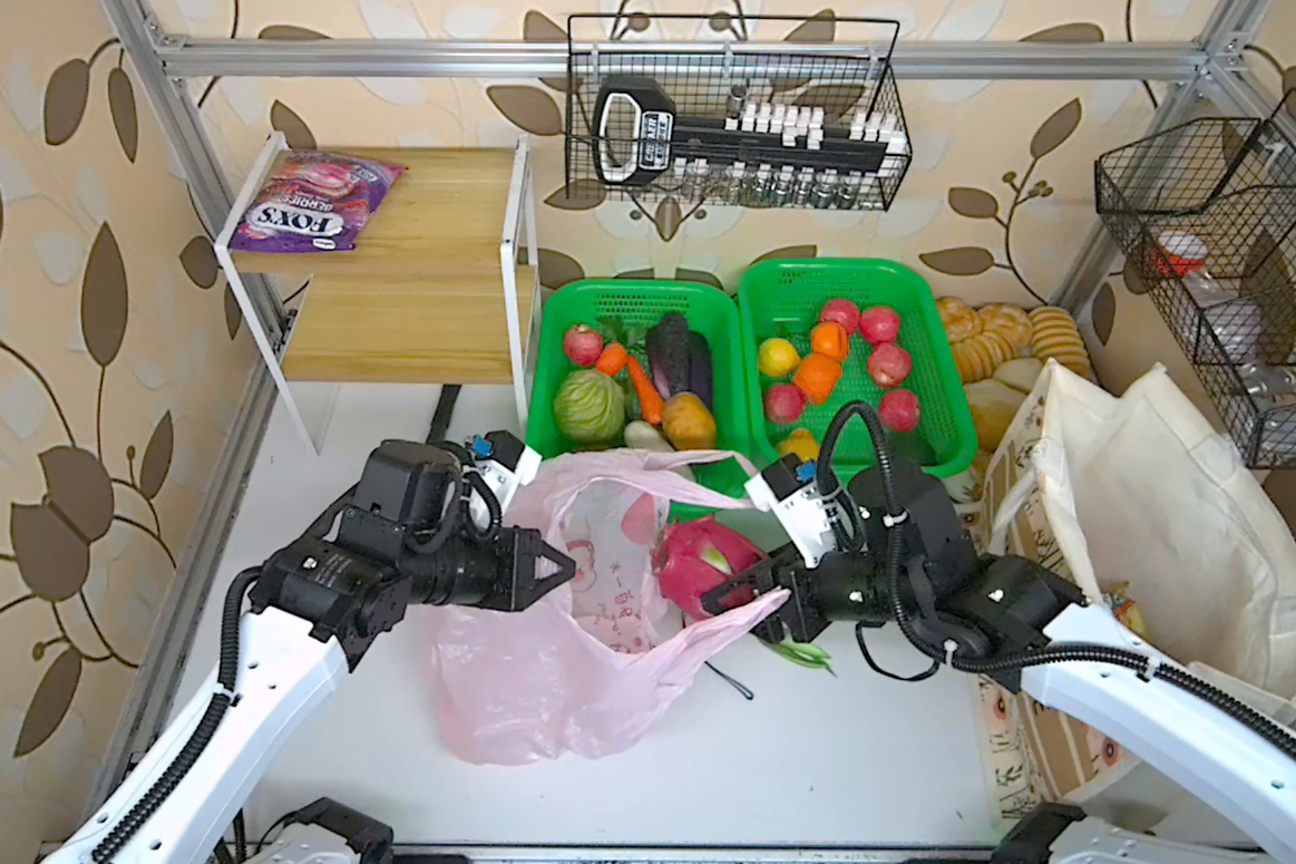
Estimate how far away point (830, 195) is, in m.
0.892
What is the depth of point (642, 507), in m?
0.841
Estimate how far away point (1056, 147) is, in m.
1.036
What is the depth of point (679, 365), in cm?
108.7
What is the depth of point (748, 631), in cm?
67.8
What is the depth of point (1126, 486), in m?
0.832
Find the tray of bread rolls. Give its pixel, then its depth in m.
(999, 351), 1.124 m
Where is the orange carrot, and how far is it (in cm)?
(612, 358), 113.9 cm
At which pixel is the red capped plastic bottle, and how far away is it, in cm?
(1185, 252), 81.7 cm
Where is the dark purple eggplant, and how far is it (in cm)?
(678, 358), 109.5 cm
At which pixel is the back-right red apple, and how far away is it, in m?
(879, 326), 1.153 m
